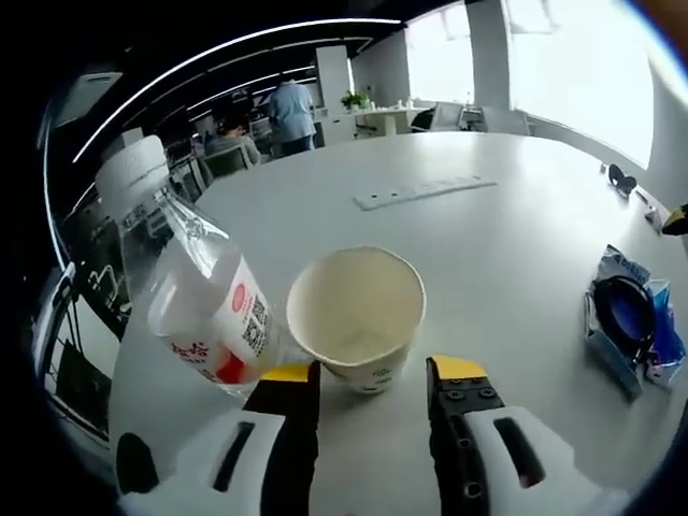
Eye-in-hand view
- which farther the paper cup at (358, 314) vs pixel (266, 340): paper cup at (358, 314)
